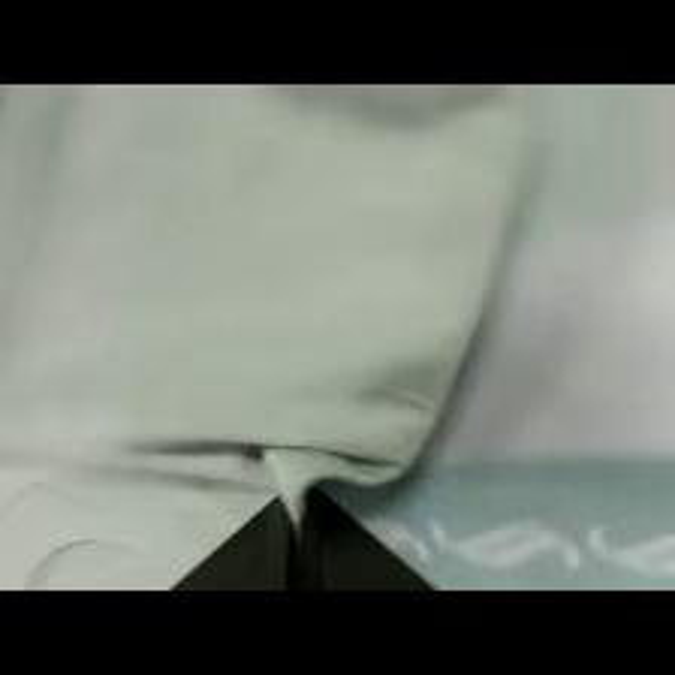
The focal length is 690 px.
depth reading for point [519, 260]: 144 mm
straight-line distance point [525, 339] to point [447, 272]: 22 mm
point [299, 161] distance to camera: 166 mm
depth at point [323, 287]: 169 mm
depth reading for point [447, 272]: 153 mm
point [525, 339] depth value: 149 mm
